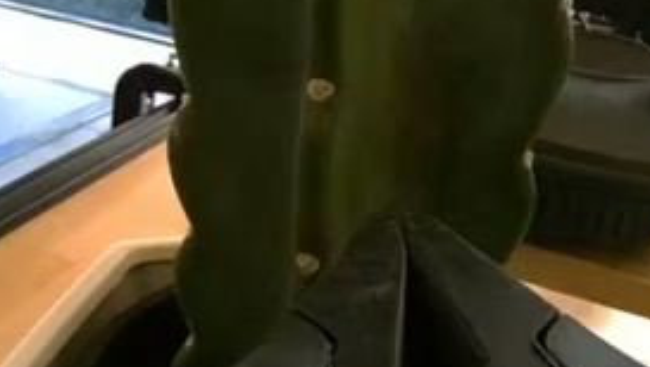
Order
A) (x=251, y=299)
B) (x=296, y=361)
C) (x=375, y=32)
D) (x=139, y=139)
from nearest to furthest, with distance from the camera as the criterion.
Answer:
(x=296, y=361) < (x=375, y=32) < (x=251, y=299) < (x=139, y=139)

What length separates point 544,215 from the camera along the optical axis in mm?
212

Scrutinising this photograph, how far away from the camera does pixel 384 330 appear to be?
0.071 meters

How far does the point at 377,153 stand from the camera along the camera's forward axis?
121mm

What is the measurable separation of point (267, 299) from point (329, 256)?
0.058ft

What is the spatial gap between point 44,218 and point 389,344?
446 millimetres

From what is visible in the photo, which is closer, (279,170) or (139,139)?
(279,170)

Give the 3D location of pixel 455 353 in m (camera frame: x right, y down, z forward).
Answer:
(0.012, 0.015, 0.072)

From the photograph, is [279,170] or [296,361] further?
[279,170]

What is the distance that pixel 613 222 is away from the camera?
20.9 cm

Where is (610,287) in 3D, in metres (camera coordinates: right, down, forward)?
(0.078, 0.028, 0.216)

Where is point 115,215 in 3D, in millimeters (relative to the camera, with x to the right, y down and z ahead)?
(-135, 20, 495)

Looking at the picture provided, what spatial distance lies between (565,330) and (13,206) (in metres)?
0.445

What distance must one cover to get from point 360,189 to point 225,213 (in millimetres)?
26

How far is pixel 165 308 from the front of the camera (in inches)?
7.52

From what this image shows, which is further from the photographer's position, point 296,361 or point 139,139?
point 139,139

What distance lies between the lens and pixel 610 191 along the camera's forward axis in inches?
8.08

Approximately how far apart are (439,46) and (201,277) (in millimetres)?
61

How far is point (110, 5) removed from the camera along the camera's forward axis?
3.727 meters

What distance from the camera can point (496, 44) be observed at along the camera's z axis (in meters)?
0.116

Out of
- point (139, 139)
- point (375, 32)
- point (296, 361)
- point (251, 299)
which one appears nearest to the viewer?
point (296, 361)

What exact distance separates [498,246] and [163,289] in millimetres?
94

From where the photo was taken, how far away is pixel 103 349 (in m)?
0.173
